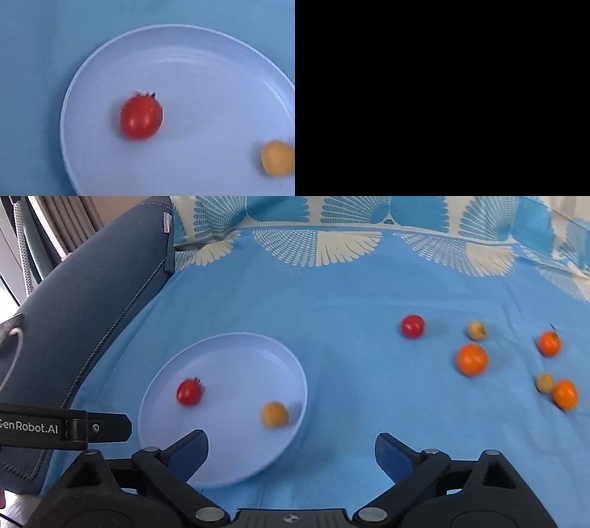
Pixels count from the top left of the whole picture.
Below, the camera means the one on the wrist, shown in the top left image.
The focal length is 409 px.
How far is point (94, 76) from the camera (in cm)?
30.2
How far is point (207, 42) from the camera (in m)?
0.331
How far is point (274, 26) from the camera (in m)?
0.378
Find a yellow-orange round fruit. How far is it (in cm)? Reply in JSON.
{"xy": [278, 157], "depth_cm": 28.2}
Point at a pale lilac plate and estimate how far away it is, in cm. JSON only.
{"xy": [184, 58], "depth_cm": 33.0}
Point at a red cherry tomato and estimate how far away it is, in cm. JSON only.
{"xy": [141, 115], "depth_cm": 28.3}
